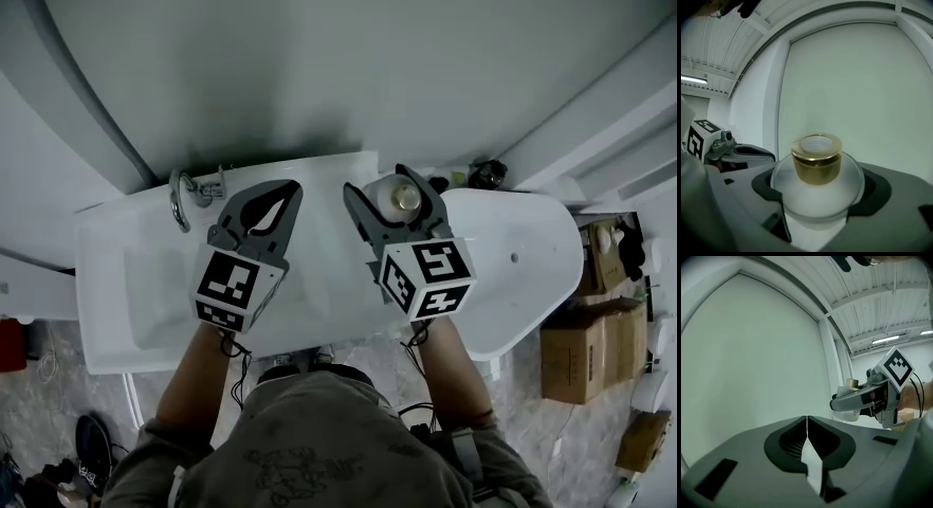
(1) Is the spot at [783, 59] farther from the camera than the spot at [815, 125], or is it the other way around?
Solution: the spot at [783, 59]
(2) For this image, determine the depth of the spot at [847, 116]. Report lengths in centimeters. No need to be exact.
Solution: 39 cm
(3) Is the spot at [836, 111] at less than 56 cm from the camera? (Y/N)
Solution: Y
